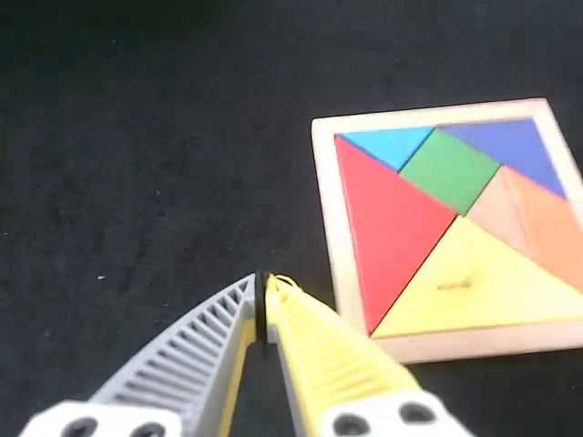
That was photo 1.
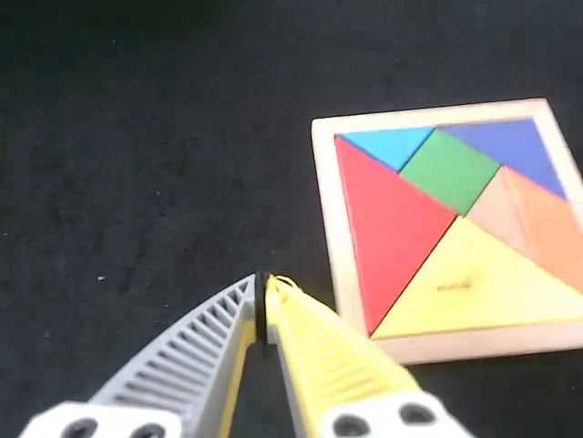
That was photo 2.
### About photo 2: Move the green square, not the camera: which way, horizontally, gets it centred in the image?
Left.

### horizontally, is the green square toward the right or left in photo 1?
Right.

